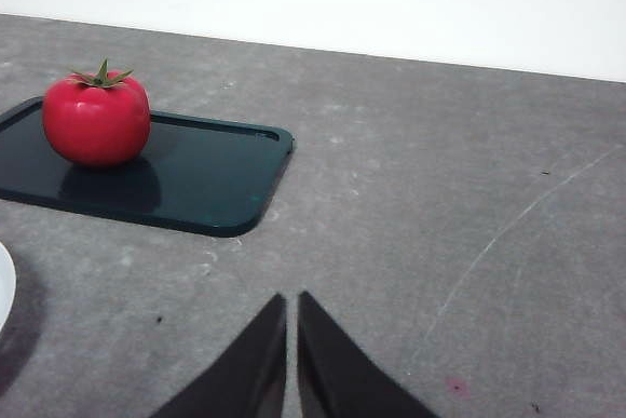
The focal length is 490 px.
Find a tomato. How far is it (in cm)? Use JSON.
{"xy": [97, 118], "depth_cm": 35.2}
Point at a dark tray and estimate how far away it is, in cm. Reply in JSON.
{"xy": [205, 176], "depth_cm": 38.8}
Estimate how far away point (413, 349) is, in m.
0.260
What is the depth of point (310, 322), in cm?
10.3
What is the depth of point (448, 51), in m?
0.662
